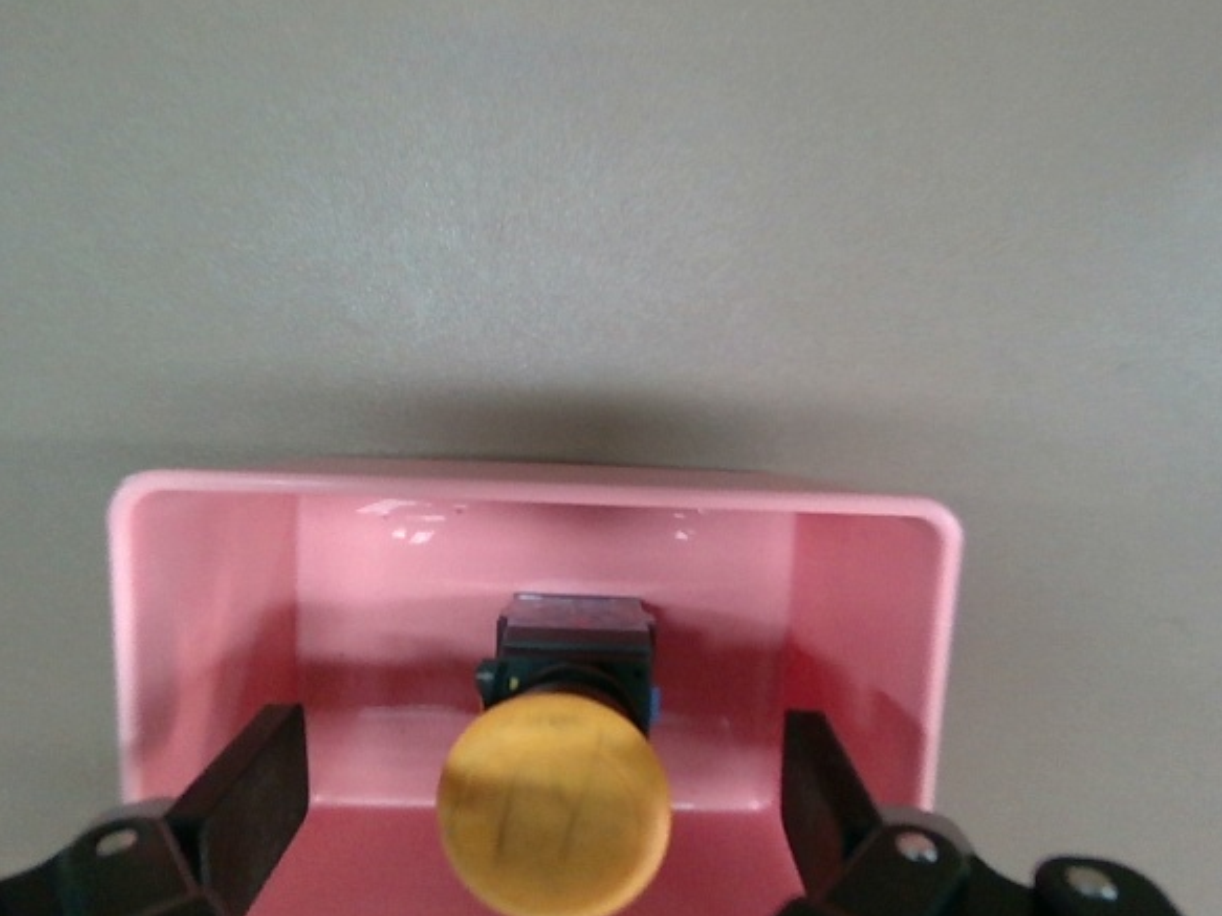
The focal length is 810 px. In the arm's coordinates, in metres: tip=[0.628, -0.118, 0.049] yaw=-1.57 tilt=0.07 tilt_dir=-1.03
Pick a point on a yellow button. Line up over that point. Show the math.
Yellow button: at (554, 789)
Going straight down, the gripper lands at: (551, 730)
Gap right in the image ≈ 0.000 m
Gap up in the image ≈ 0.006 m (measured parallel to the ground, though from here the point appears below the landing spot)
Image right, in the arm's axes = (cos(yaw), sin(yaw)) = (cos(-1.57), sin(-1.57)) = (0.001, -1.000)
Image up, in the arm's axes = (-sin(yaw), cos(yaw)) = (1.000, 0.001)
Move = gap right · image right + gap up · image up = 0.000 · (0.001, -1.000) + 0.006 · (1.000, 0.001) = (0.006, 0.000) m
Goal = tip + move = (0.628, -0.118) + (0.006, 0.000) = (0.634, -0.118) m
Length of the move = √(0.006² + 0.000²) = 0.006 m
Lined up already (within 0.02 m)? 0.006 < 0.02, so yes
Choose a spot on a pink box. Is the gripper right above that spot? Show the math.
Pink box: at (336, 587)
Going straight down, the gripper lands at: (551, 730)
Gap right in the image ≈ -0.055 m
Gap up in the image ≈ 0.018 m
Image right, in the arm's axes = (cos(yaw), sin(yaw)) = (cos(-1.57), sin(-1.57)) = (0.001, -1.000)
Image up, in the arm's axes = (-sin(yaw), cos(yaw)) = (1.000, 0.001)
Move = gap right · image right + gap up · image up = -0.055 · (0.001, -1.000) + 0.018 · (1.000, 0.001) = (0.018, 0.055) m
Goal = tip + move = (0.628, -0.118) + (0.018, 0.055) = (0.646, -0.063) m
Length of the move = √(0.018² + 0.055²) = 0.058 m
Lined up (within 0.02 m)? 0.058 ≥ 0.02, so no
